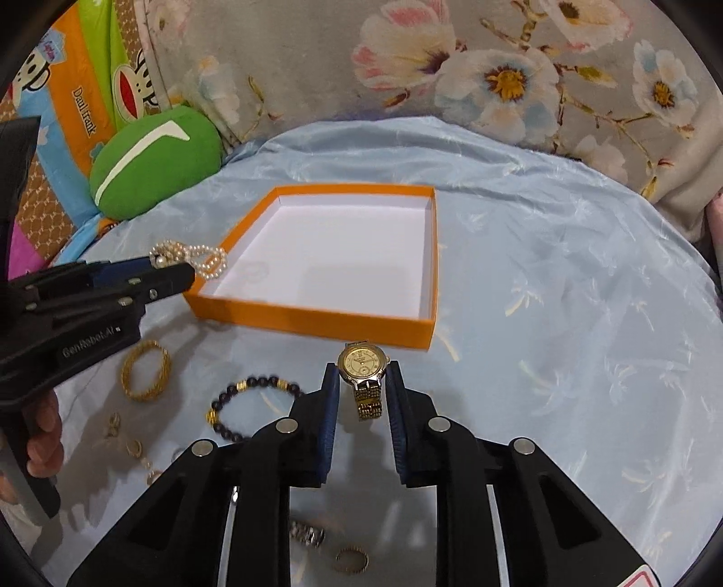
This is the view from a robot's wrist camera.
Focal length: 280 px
Work out how much farther pixel (295, 281) lies from the camera than pixel (410, 322) does. No need to be exact. The difference in camera distance, pixel (295, 281) minus pixel (410, 322), is 8 centimetres.
What's the camera's distance to pixel (492, 98)? No need to be exact. In this image, the depth of pixel (492, 98) is roughly 33 centimetres.
please estimate depth for pixel (226, 472)
No need to be exact. Judging by eye, pixel (226, 472) is 6 centimetres from the camera.
Between pixel (226, 472) and pixel (246, 281), what's the distance? No need to be exact. As the crow flies, pixel (226, 472) to pixel (246, 281) is 22 centimetres.
Can you tell me which is farther away, pixel (246, 281) or pixel (130, 249)? Measured from the camera, the farther of pixel (246, 281) and pixel (130, 249) is pixel (130, 249).
What is the distance between the camera and pixel (557, 178)? No need to be exact. The distance from the camera to pixel (557, 178) is 32 centimetres.
Estimate, in the real 3D scene, the distance from pixel (492, 98) to pixel (130, 249). No need to be exact. Going straight from pixel (492, 98) to pixel (130, 249) covers 65 centimetres.
